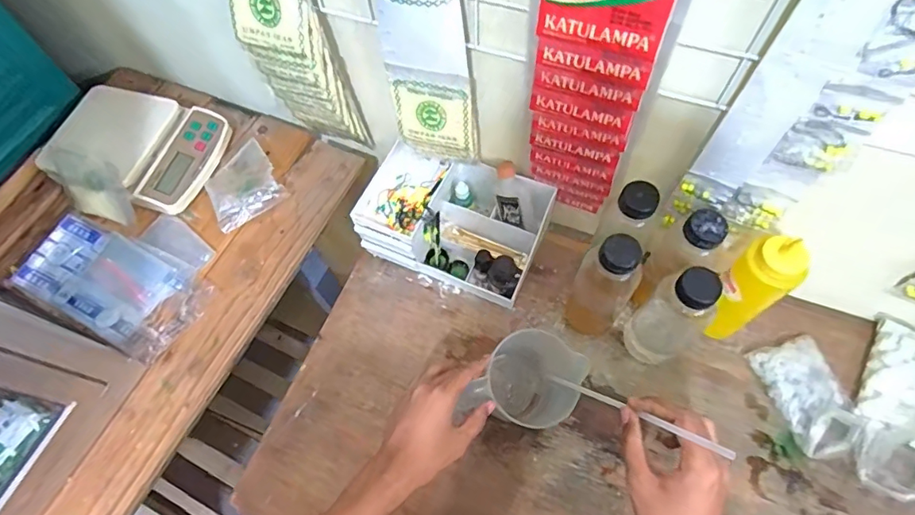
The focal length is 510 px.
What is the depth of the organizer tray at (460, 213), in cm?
70.1
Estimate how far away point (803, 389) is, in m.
0.59
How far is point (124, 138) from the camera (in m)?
0.67
